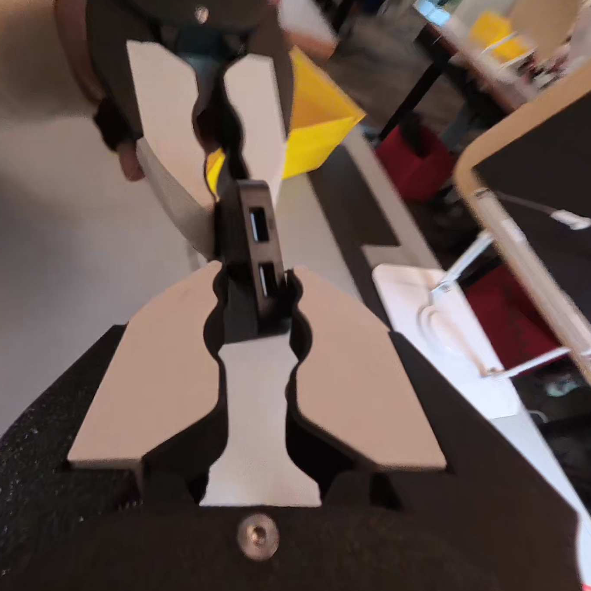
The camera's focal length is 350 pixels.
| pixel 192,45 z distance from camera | 157 mm |
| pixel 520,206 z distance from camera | 389 mm |
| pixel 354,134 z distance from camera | 734 mm |
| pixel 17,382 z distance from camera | 244 mm |
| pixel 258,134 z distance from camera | 159 mm |
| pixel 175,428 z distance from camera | 66 mm |
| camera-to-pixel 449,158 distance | 2109 mm |
